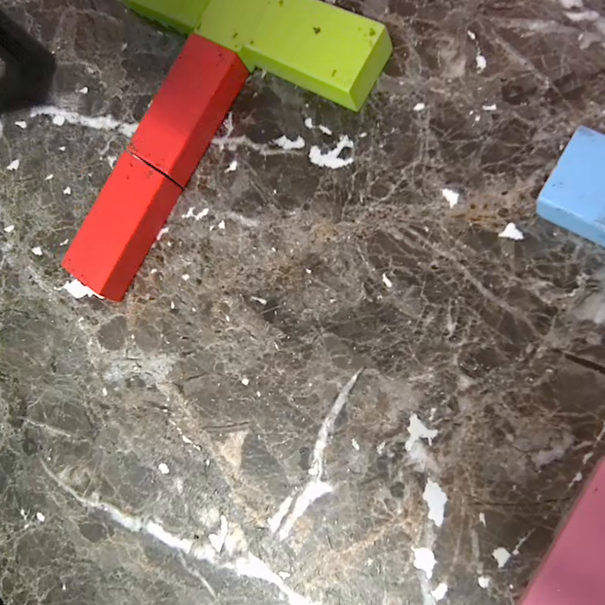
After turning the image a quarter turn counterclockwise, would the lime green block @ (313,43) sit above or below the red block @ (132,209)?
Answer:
above
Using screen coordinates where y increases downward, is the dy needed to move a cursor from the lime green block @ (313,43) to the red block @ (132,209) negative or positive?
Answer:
positive
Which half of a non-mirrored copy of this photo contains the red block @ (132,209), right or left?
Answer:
left
